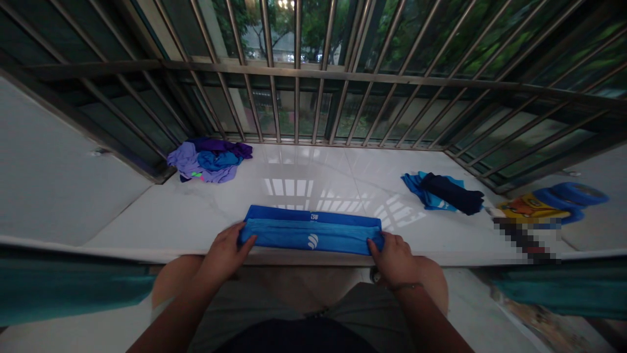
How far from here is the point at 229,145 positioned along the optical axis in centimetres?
70.8

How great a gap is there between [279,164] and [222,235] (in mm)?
754

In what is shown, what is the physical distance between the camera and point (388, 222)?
158.6 centimetres

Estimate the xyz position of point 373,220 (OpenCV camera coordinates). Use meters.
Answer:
(0.218, 0.219, 0.512)

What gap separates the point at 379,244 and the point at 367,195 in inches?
36.15

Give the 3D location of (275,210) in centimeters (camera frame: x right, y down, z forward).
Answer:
(-11.4, 17.4, 51.2)

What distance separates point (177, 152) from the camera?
64.0 cm

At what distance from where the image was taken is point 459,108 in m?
0.747

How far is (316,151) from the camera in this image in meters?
0.965

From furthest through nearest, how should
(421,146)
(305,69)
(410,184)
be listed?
(421,146), (410,184), (305,69)

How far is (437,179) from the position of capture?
25.35 inches

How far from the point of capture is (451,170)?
91.9cm

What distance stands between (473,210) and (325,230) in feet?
1.763

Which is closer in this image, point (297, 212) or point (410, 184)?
point (297, 212)

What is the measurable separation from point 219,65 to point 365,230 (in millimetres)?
914

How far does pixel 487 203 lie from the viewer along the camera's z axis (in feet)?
2.066

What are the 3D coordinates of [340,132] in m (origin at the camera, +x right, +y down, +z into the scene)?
(0.248, -0.409, 1.186)

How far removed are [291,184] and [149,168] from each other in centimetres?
91.1

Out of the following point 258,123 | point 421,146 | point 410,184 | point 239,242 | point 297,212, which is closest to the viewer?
point 239,242

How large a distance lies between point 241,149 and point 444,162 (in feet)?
3.845

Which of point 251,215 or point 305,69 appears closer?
point 251,215

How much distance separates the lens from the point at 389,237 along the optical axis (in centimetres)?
42.1

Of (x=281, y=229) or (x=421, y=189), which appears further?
(x=421, y=189)
